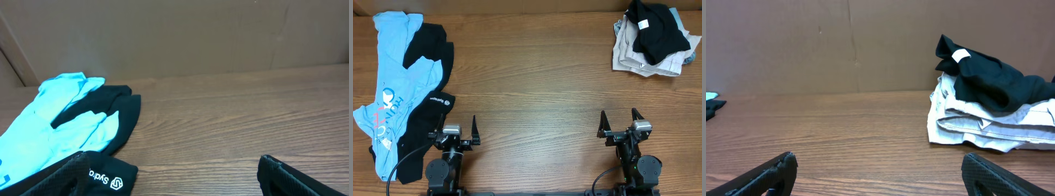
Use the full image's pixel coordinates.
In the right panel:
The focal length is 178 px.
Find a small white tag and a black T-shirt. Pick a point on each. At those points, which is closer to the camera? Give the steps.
Small white tag: pixel (959, 55), depth ≈ 36.4 cm
Black T-shirt: pixel (989, 79), depth ≈ 30.1 cm
Depths: 30.1 < 36.4
Closer: black T-shirt
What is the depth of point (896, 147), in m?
0.374
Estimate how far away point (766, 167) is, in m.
0.072
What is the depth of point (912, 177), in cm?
30.4
